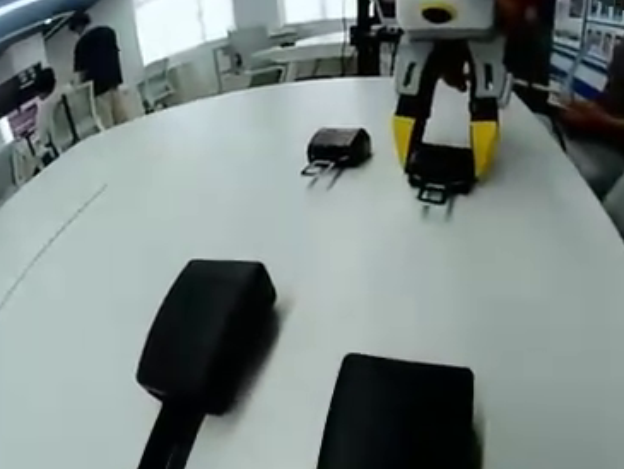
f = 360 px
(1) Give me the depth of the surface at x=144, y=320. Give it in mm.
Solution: 207
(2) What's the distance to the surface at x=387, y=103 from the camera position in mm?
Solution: 496
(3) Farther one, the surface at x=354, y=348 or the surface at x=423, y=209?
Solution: surface at x=423, y=209
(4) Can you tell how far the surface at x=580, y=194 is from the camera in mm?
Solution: 252
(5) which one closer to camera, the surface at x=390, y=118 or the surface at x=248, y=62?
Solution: surface at x=390, y=118
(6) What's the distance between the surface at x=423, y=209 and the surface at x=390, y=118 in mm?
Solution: 225
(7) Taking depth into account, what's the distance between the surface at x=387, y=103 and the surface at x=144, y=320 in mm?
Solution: 429
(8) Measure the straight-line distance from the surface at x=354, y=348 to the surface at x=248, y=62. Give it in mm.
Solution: 2478
